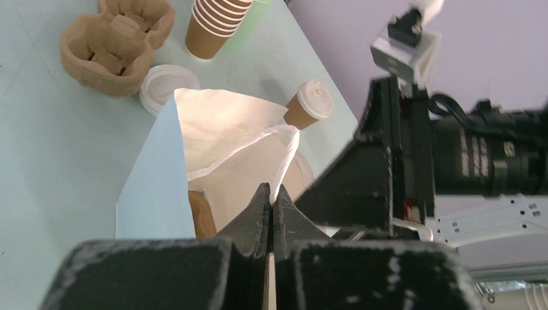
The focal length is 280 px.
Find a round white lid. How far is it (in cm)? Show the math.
Position in the image: (315, 96)
Endpoints: (307, 82), (325, 117)
Span in pixels = √((325 − 307)² + (117 − 82)²) = 39 px
True span ≈ 8.4 cm
Distance from the camera = focal length × true span ÷ span in pixels = 280 × 8.4 ÷ 39 = 60.3 cm
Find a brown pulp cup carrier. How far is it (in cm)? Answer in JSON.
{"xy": [107, 45], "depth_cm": 42.5}
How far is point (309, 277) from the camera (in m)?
0.031
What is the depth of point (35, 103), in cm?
38.0
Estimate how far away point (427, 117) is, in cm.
17.0
